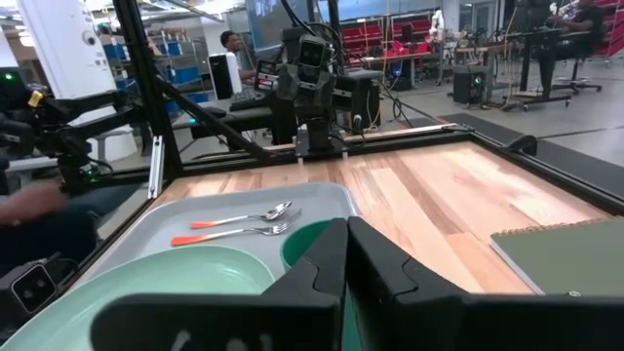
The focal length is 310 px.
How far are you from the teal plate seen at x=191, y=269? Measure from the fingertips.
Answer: 34.0 centimeters
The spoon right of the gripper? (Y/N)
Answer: N
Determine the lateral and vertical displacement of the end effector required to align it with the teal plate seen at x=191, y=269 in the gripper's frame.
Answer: left: 16.7 centimeters and down: 19.0 centimeters
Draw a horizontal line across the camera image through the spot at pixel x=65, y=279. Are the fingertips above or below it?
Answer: above
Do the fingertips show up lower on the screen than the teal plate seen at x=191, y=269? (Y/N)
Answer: N
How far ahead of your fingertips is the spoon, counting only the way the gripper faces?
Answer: 39.8 centimeters
